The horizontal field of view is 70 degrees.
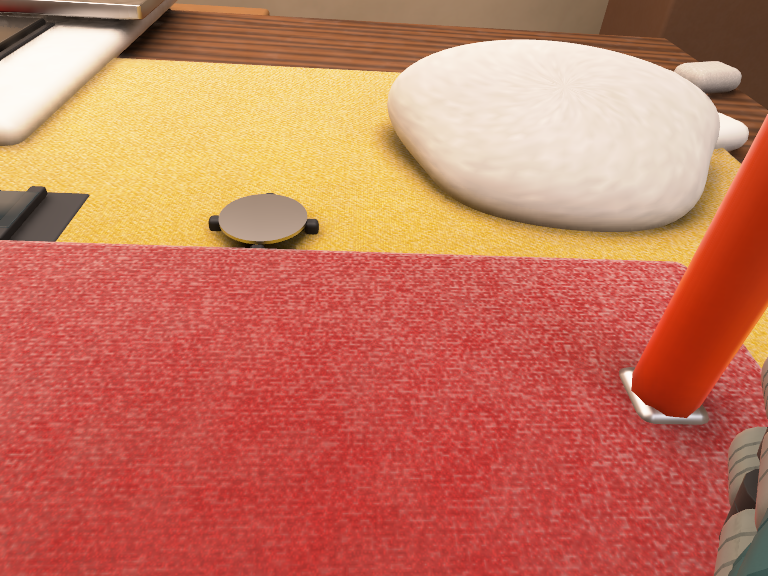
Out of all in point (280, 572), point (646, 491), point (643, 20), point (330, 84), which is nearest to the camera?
point (280, 572)

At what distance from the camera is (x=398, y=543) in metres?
0.332

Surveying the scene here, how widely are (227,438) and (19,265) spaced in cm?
29.0

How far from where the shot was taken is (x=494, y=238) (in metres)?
0.660

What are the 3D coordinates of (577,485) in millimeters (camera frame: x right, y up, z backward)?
(129, -132, -369)

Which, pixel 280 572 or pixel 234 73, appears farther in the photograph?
pixel 234 73

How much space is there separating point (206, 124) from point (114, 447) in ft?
2.007

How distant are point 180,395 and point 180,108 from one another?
640mm

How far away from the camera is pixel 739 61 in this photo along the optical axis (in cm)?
169.9

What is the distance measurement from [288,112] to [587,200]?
50.5 centimetres

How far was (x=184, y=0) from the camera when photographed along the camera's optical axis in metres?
2.270

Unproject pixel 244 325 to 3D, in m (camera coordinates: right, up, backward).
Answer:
(-0.118, -0.032, -0.466)

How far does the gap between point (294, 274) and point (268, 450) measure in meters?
0.192

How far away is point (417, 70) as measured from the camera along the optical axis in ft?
2.633

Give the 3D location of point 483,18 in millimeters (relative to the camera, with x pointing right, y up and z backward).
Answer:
(424, 1147, -2348)

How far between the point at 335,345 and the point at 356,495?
13.4 centimetres

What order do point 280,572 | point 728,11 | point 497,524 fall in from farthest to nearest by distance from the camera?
point 728,11 → point 497,524 → point 280,572

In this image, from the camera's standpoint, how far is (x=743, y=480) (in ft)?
0.581

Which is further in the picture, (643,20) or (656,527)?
(643,20)

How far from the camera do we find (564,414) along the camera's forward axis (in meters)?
0.414

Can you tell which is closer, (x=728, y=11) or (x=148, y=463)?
(x=148, y=463)

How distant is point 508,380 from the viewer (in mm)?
437

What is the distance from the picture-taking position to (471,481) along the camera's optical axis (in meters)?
0.366
